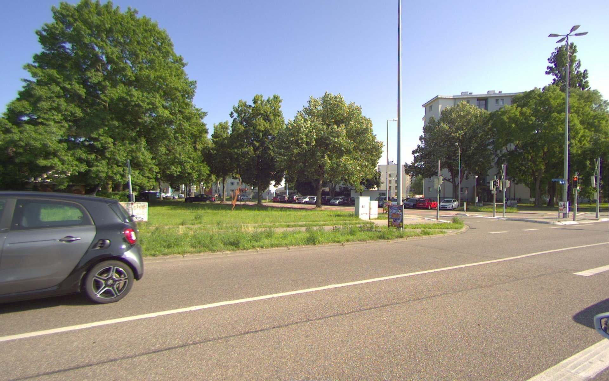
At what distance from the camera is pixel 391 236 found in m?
11.6

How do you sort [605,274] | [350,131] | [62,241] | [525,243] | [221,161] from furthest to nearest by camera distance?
[221,161], [350,131], [525,243], [605,274], [62,241]

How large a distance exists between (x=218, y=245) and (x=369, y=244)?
4.63 metres

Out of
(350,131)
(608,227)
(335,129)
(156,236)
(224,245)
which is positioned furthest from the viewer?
(350,131)

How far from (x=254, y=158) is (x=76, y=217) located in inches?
1339

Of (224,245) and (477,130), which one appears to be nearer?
(224,245)

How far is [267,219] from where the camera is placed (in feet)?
62.1

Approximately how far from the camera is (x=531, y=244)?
32.6 ft

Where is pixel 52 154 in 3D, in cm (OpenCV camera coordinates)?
(-2423, -350, 2972)

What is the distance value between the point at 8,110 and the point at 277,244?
32218mm

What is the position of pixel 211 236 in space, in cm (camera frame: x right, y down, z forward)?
(-263, 116, 864)

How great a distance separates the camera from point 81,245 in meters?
4.22

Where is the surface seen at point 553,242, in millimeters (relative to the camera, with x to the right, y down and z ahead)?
(8167, 1579, 10325)

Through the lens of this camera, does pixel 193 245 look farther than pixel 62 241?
Yes

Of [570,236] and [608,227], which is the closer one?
[570,236]

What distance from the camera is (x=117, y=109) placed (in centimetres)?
3023

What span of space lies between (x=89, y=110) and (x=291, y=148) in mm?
21303

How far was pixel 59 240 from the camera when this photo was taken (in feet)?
13.5

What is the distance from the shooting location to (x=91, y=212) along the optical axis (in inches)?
185

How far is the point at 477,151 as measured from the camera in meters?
52.0

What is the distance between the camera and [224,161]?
4068 centimetres

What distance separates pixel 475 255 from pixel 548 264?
154 cm

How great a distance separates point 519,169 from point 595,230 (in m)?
43.9
